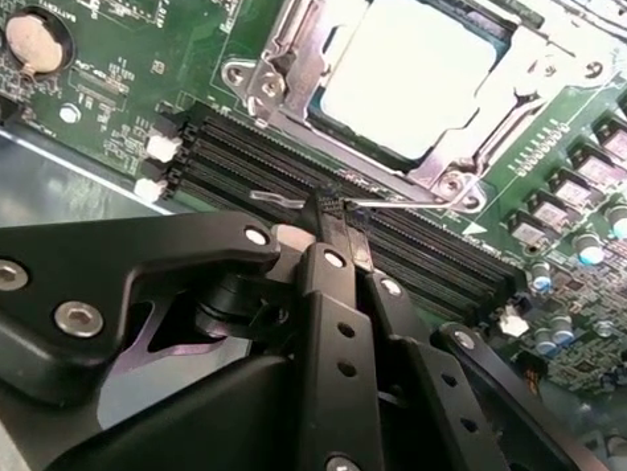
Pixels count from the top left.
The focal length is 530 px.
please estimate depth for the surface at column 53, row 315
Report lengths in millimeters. 68
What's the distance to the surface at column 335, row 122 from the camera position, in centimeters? 17.6
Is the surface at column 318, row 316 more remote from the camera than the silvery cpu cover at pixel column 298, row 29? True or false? False.
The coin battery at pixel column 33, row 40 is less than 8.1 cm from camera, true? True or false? False.
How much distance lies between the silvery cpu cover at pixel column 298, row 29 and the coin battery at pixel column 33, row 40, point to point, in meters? 0.092
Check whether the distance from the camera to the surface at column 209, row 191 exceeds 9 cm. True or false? True.
